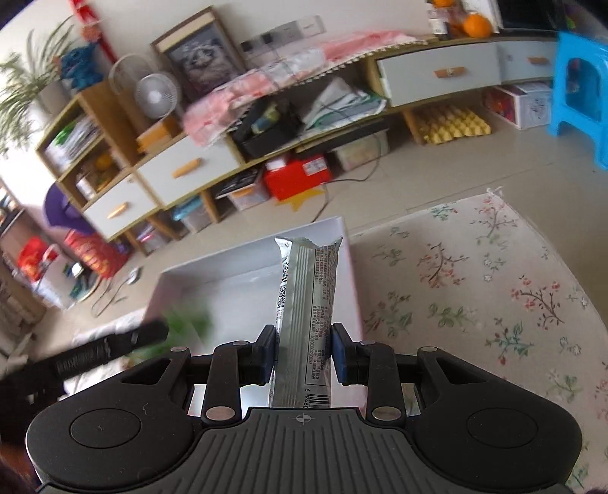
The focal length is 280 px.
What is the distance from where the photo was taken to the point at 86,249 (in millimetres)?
1131

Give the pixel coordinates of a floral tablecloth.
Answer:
(494, 289)

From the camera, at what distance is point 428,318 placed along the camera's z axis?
222mm

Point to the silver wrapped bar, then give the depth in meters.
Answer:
[306, 315], 0.121 meters

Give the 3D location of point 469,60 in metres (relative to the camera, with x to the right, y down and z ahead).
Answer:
(0.535, -0.657, 0.629)

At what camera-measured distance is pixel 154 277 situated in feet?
3.487

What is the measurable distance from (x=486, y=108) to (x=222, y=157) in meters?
1.163

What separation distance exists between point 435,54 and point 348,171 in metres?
0.529

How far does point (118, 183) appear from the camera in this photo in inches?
35.11

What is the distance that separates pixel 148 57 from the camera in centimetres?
74.7

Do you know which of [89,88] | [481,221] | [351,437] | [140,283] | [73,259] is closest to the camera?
[351,437]

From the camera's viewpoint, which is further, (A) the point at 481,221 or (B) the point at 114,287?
(B) the point at 114,287

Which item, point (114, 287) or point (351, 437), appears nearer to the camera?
point (351, 437)

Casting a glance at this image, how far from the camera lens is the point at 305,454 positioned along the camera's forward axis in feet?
0.147

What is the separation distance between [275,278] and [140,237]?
109.4 cm

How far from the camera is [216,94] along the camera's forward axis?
80.4 centimetres

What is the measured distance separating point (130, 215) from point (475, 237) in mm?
1179

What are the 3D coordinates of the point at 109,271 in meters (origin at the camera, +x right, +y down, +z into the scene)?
(-1.031, 0.051, 1.239)

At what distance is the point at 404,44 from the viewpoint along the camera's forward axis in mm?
626
